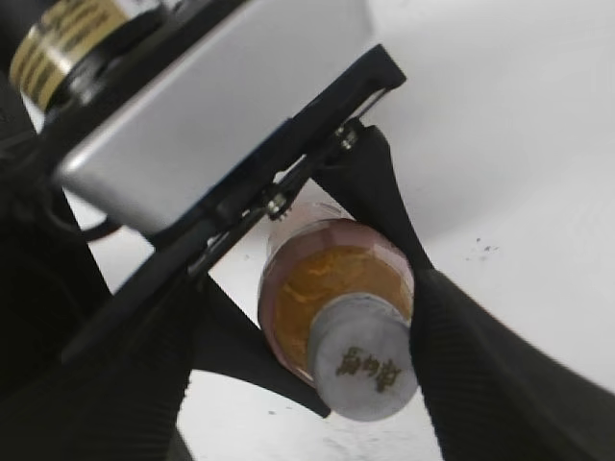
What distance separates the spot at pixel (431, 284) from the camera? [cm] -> 11 centimetres
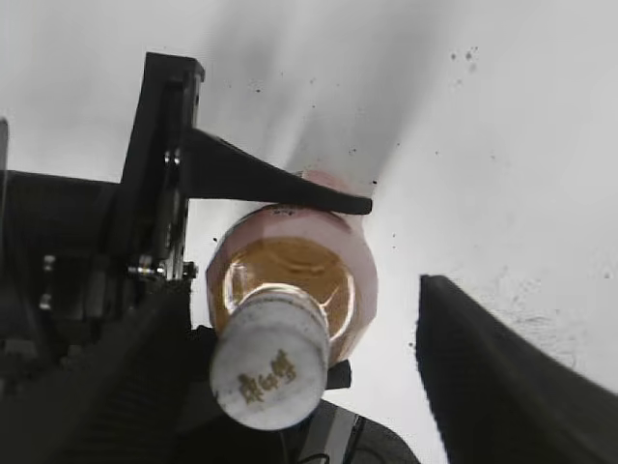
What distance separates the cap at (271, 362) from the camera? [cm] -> 12 centimetres
